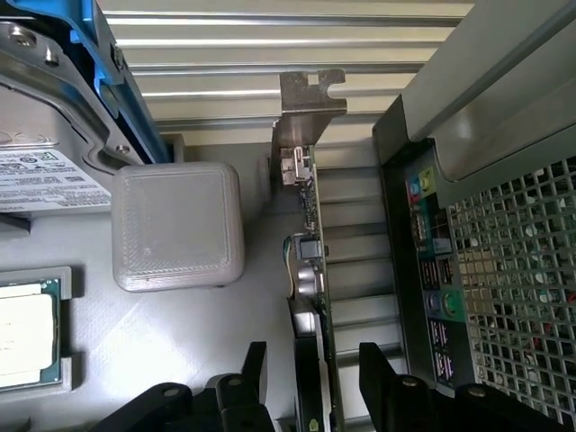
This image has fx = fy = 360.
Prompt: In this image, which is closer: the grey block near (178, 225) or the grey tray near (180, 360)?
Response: grey block

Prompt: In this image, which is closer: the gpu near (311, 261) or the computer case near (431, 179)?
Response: gpu

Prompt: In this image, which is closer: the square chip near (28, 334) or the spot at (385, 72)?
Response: square chip near (28, 334)

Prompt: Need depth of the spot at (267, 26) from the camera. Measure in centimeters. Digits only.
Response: 25.6

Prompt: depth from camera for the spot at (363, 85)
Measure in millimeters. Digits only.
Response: 257

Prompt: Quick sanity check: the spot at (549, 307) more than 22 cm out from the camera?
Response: no

